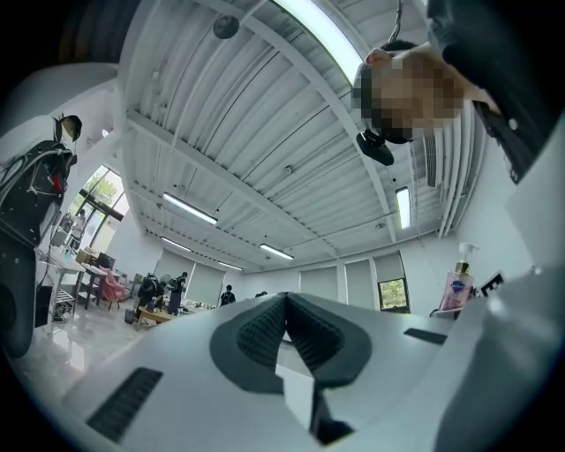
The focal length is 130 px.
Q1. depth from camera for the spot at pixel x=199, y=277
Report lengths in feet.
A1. 17.1

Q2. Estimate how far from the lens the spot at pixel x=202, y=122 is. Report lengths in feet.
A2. 4.1

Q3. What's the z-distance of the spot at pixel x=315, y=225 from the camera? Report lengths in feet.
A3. 9.4

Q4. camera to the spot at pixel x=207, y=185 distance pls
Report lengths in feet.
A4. 7.0

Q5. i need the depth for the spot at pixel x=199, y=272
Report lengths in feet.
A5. 17.4

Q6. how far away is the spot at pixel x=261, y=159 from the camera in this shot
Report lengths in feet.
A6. 5.5

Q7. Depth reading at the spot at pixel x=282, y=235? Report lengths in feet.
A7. 11.0

